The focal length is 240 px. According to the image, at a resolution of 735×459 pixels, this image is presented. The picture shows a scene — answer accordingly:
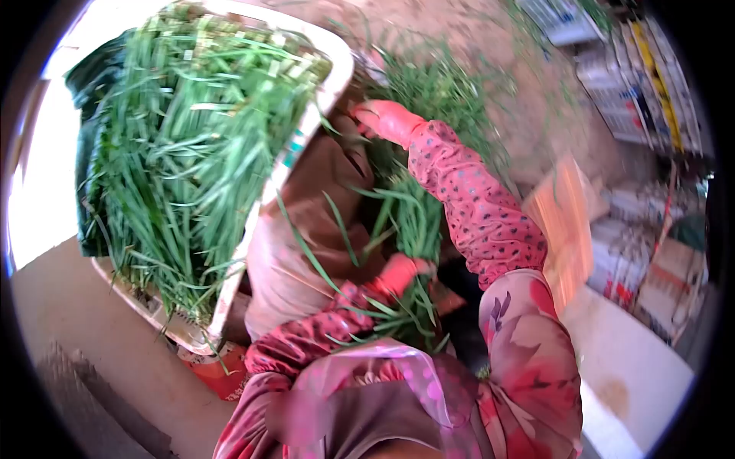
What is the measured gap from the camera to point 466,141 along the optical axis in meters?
0.70

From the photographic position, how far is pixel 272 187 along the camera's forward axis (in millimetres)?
312

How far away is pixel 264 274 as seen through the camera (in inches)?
11.33

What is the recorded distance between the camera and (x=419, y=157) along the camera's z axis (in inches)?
12.36

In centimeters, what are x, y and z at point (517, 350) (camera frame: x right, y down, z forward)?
(15.2, 11.9, 17.6)

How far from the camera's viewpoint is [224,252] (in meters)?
0.36

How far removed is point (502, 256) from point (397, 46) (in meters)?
0.71

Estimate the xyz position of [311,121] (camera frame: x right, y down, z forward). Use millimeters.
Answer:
(-74, -153, 295)

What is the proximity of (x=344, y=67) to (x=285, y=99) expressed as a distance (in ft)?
0.33

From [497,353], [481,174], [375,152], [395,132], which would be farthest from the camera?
[375,152]

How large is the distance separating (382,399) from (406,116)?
0.38 metres

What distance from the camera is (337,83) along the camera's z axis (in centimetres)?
28.5

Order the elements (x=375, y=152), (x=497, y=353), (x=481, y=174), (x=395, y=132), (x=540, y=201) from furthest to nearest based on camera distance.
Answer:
(x=375, y=152) > (x=540, y=201) > (x=395, y=132) > (x=481, y=174) > (x=497, y=353)

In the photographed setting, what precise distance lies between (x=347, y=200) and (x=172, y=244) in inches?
14.04

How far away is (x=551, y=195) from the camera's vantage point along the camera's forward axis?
18.73 inches

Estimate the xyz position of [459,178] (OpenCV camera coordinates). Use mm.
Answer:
(128, -71, 296)

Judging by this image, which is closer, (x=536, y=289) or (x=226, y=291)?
(x=536, y=289)

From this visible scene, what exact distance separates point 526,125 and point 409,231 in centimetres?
76.4

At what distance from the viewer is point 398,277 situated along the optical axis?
37.8 cm

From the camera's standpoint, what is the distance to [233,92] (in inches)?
9.98

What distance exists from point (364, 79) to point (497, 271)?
61.4cm

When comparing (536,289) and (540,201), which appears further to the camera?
(540,201)
